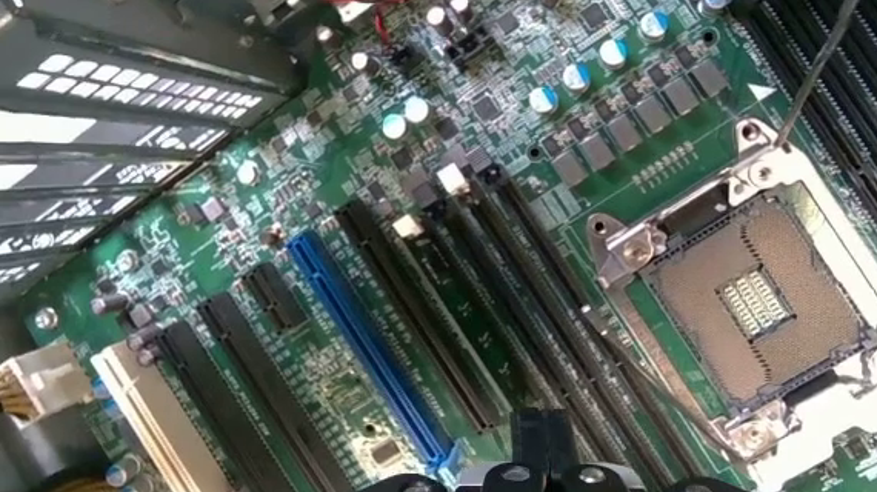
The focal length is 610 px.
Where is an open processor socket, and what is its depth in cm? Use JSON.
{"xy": [762, 308], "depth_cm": 19.6}
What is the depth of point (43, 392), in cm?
20.8
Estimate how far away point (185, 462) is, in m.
0.211
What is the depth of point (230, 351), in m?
0.209
